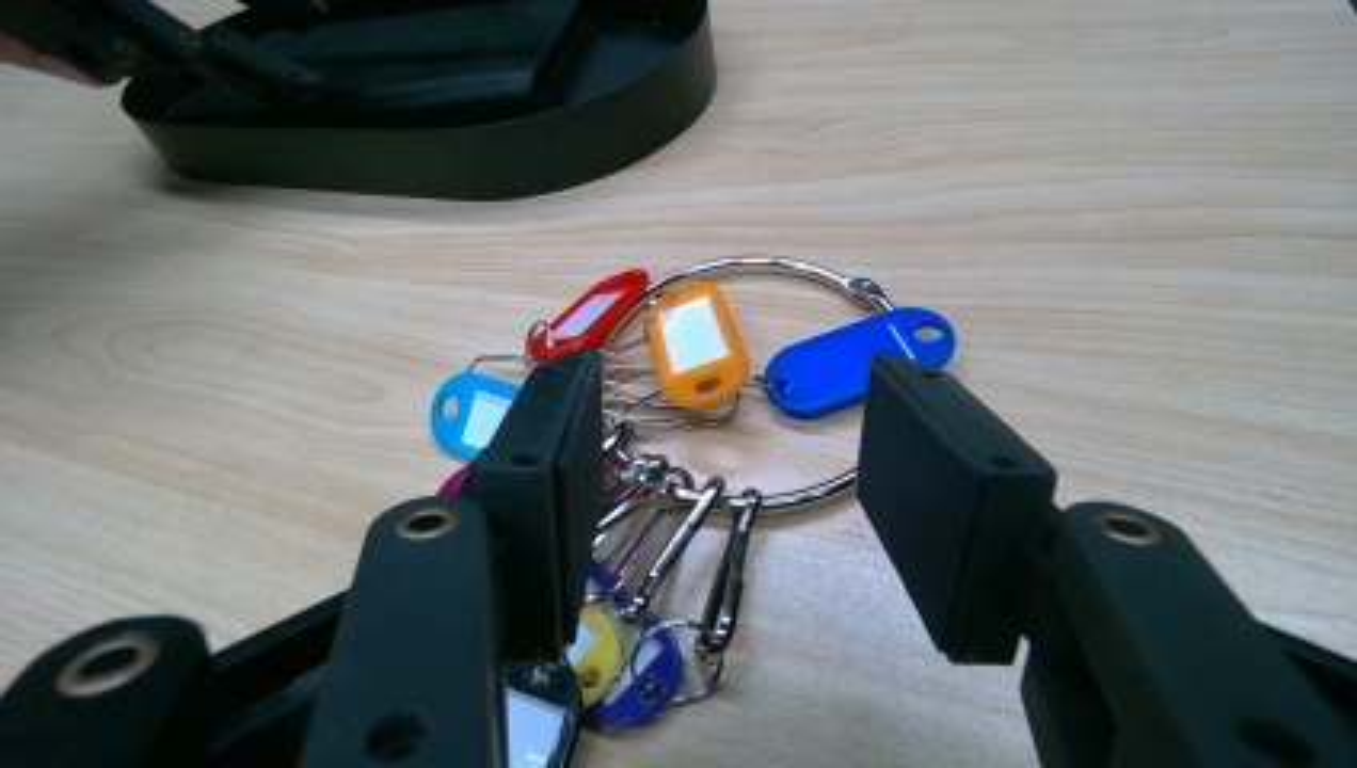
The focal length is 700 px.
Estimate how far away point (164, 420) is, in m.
0.21
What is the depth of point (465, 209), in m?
0.26
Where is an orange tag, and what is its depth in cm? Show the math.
Location: (689, 324)
Edges: (654, 360), (736, 333)
Size in the image = sqrt((736 - 654)**2 + (360 - 333)**2) = 86 px
True size ~ 2.1 cm
Depth = focal length * true size / size in the image = 700 * 2.1 / 86 = 17.1 cm
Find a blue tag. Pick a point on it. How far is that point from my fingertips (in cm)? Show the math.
Where the fingertips would meet: pixel (732, 424), depth ~ 11.2 cm
Blue tag: pixel (472, 398), depth ~ 18.1 cm
Forward = object depth - fingertip depth = 18.1 - 11.2 = 6.9 cm
Right of the fingertips ~ -6.2 cm
Down from the fingertips ~ -0.3 cm
Distance = sqrt(forward**2 + right**2 + down**2) = sqrt(6.9**2 + (-6.2)**2 + (-0.3)**2) = 9.3 cm
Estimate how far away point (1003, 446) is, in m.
0.08
